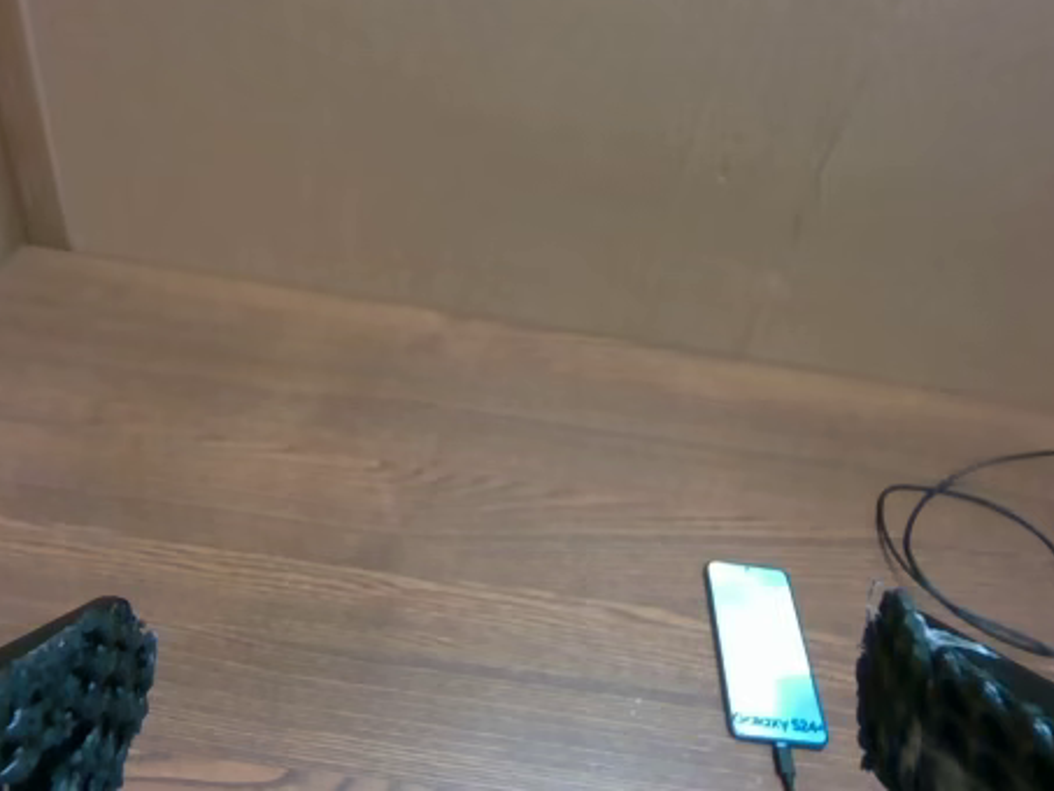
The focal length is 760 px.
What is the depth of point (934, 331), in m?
0.906
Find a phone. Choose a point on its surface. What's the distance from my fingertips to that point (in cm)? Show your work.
Where the fingertips would meet: pixel (506, 641), depth ~ 9.5 cm
Phone: pixel (773, 701), depth ~ 58.7 cm
Forward = object depth - fingertip depth = 58.7 - 9.5 = 49.2 cm
Right of the fingertips ~ 20.4 cm
Down from the fingertips ~ 22.2 cm
Distance = sqrt(forward**2 + right**2 + down**2) = sqrt(49.2**2 + 20.4**2 + 22.2**2) = 57.7 cm
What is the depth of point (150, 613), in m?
0.567
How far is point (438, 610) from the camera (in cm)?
60.9
